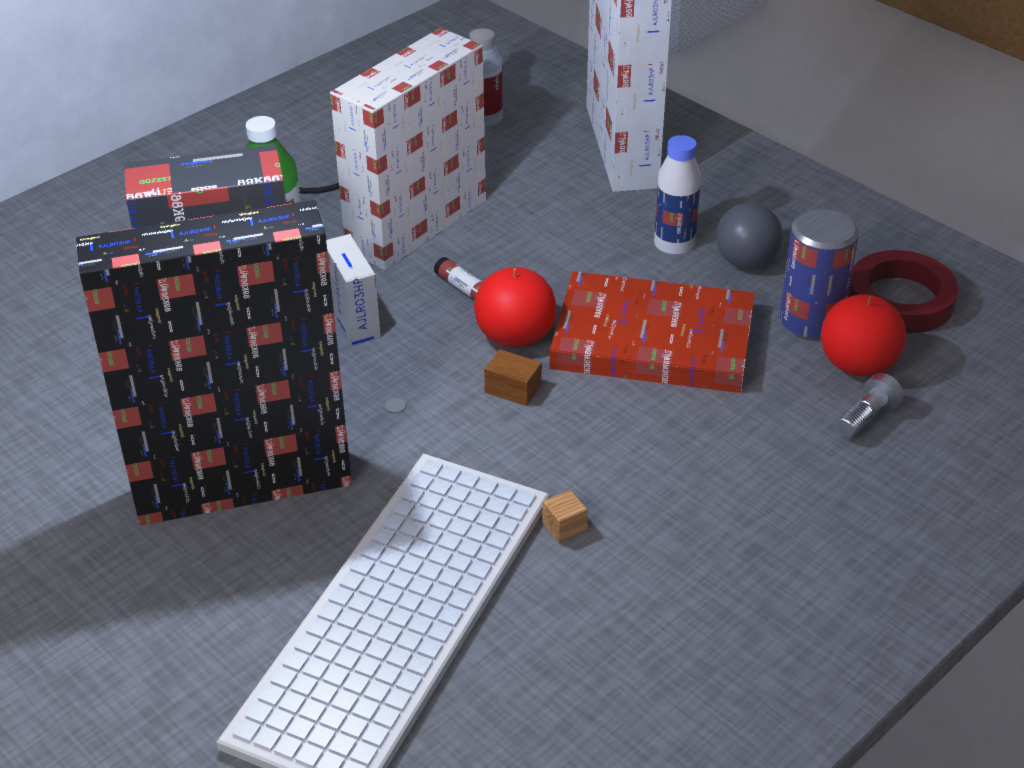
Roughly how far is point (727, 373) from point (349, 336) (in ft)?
1.274

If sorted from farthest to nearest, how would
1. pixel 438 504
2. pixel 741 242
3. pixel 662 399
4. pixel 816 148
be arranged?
pixel 816 148 → pixel 741 242 → pixel 662 399 → pixel 438 504

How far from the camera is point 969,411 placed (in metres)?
1.532

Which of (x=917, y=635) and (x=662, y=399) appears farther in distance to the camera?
(x=662, y=399)

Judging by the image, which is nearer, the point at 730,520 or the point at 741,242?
the point at 730,520

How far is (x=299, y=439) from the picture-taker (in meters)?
1.407

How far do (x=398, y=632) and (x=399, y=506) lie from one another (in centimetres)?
14.6

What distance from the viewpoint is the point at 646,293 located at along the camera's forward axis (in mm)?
1635

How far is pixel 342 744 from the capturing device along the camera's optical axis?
1225 millimetres

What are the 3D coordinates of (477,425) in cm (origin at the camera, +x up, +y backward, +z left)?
(-4.0, -152.2, 3.4)

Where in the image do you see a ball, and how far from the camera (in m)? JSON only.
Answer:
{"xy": [749, 236], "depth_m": 1.656}

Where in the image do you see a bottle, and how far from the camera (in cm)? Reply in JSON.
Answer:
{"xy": [678, 197], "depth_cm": 167.7}

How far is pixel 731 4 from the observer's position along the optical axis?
11.007 ft

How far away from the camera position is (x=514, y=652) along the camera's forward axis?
1.313 m

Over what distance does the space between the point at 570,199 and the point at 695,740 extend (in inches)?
29.66

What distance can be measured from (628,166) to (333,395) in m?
0.568

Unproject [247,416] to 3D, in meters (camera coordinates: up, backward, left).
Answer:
(-0.028, -1.373, 0.232)

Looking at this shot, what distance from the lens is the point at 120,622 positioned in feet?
4.398

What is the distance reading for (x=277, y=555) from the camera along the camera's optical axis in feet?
4.583
